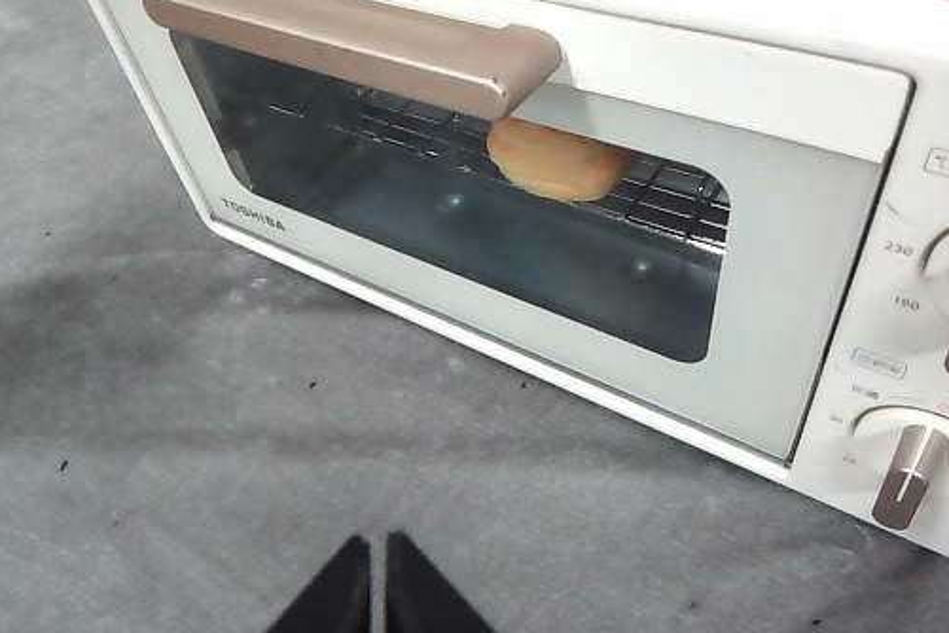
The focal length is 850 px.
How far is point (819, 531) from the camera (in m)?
0.320
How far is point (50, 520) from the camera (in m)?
0.398
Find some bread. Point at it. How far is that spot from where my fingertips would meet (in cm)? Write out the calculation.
Where the fingertips would meet: pixel (379, 562), depth ≈ 12.3 cm
Bread: pixel (555, 160), depth ≈ 30.7 cm
Ahead = object depth - fingertip depth = 30.7 - 12.3 = 18.4 cm
Right of the fingertips ≈ 6.5 cm
Down from the fingertips ≈ -10.1 cm
Distance = √(ahead² + right² + down²) = √(18.4² + 6.5² + (-10.1)²) = 22.0 cm
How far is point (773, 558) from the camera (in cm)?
31.8
